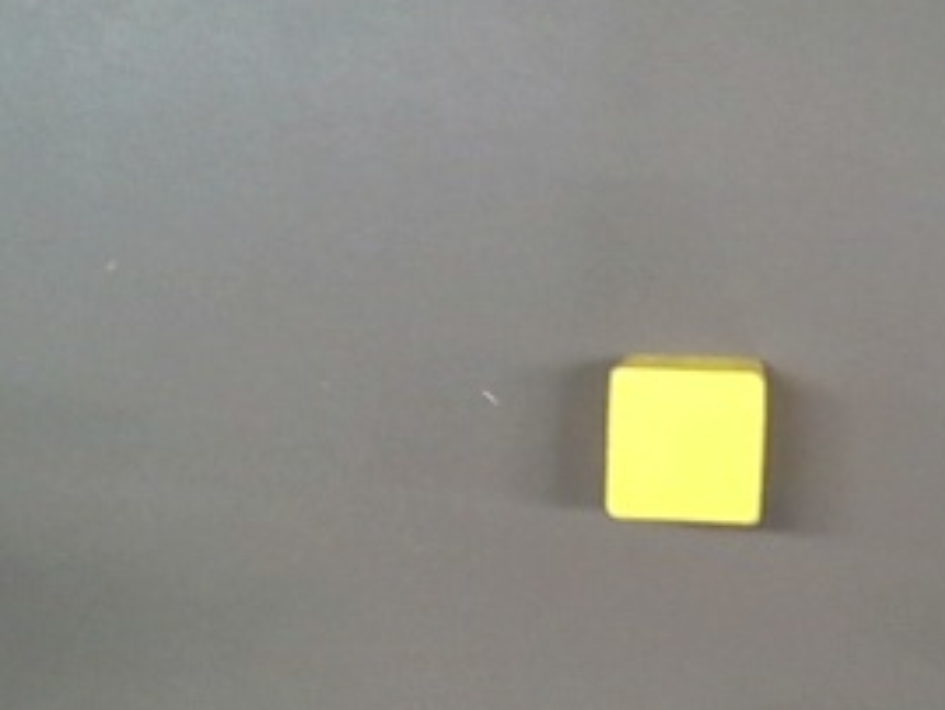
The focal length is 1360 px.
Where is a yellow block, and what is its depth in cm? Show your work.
Location: (687, 421)
Edges: (686, 358), (686, 519)
Apparent size = 519 - 358 = 161 px
Physical size ≈ 5.2 cm
Distance from the camera = focal length × physical size / apparent size = 1360 × 5.2 / 161 = 43.9 cm
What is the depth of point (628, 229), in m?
0.482
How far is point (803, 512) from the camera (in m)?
0.486
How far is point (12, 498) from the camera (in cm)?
51.6
